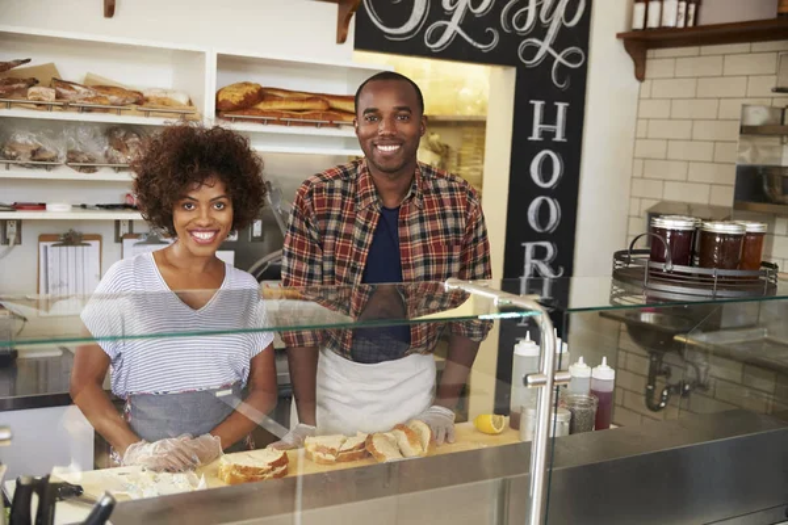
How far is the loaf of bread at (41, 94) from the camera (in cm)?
315.4
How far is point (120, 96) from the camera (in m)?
3.318
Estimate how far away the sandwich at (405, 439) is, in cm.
126.8
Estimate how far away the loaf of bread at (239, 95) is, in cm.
356.1
